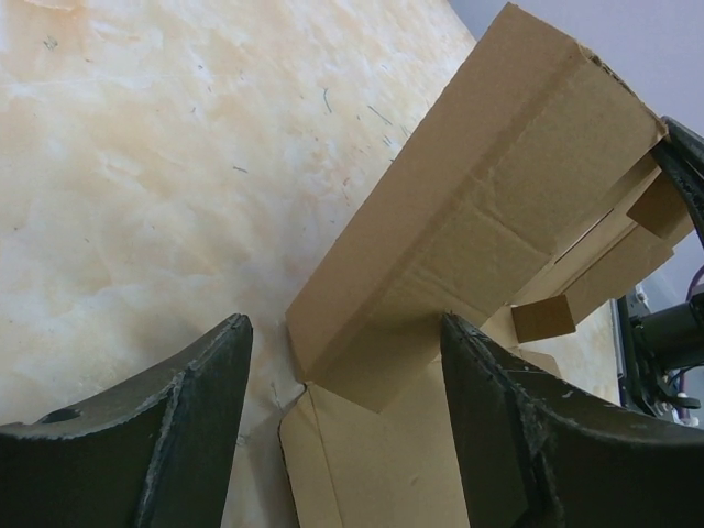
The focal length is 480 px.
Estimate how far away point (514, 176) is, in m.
0.131
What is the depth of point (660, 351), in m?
0.492
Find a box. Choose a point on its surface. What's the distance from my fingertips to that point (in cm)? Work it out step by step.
Where the fingertips would meet: pixel (344, 326), depth ≈ 14.9 cm
Box: pixel (490, 219), depth ≈ 13.8 cm
Ahead = object depth - fingertip depth = 13.8 - 14.9 = -1.1 cm
Right of the fingertips ≈ 4.2 cm
Down from the fingertips ≈ -3.2 cm
Total distance = √(ahead² + right² + down²) = √((-1.1)² + 4.2² + (-3.2)²) = 5.4 cm
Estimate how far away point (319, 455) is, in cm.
17.4
